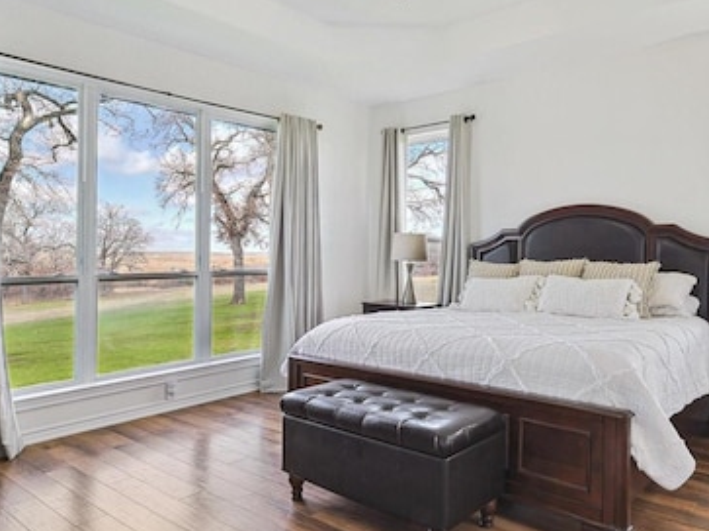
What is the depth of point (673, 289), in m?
3.908
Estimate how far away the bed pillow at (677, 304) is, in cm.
387.1
